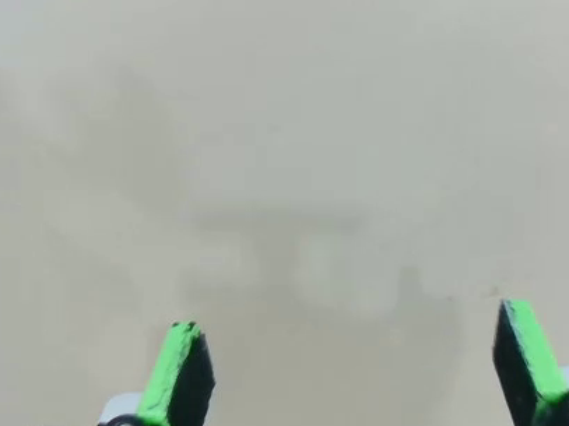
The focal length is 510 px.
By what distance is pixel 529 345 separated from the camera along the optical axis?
10.7 cm

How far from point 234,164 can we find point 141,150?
49mm

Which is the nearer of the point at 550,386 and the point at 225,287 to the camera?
the point at 550,386

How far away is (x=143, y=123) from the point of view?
0.836 ft

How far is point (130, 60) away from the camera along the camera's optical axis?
25.7cm

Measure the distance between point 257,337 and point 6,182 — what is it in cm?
15.9

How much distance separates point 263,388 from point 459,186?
0.479 feet

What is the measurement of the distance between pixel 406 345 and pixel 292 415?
0.07m

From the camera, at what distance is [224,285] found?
0.25m

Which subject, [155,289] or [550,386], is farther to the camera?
[155,289]

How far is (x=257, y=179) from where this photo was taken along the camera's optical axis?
0.835ft

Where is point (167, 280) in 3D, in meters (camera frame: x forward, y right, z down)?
(0.249, -0.059, 0.033)

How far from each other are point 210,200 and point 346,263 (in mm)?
75

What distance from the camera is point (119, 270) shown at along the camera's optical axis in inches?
9.79

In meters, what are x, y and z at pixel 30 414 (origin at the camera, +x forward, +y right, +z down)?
(0.240, -0.141, 0.109)

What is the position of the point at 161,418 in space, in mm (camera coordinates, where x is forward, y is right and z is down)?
(99, -26, 43)

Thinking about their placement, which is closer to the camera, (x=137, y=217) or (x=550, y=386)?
(x=550, y=386)

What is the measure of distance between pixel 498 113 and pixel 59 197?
24.2 centimetres

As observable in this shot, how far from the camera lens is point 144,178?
25.3cm

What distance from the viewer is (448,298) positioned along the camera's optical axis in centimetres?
25.2

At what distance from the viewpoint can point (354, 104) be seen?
0.849ft
